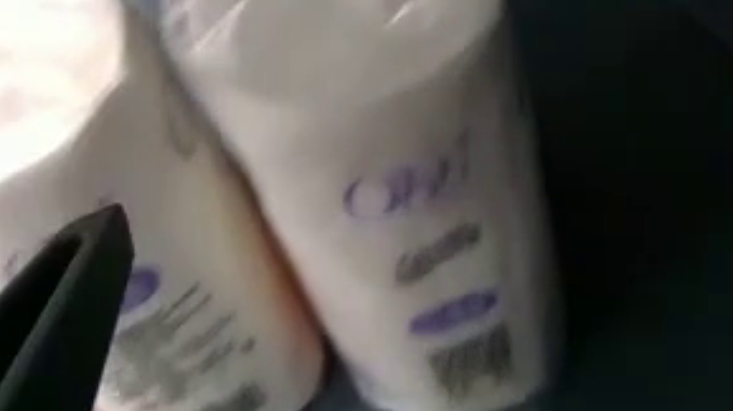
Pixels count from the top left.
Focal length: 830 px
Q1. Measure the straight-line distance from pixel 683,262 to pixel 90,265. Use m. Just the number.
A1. 0.24

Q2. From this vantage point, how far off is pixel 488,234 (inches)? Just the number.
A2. 8

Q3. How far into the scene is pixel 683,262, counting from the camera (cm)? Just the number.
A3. 30

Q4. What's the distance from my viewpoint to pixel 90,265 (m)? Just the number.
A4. 0.11

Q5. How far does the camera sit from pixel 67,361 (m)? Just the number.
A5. 0.10

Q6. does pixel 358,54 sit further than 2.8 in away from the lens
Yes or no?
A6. yes

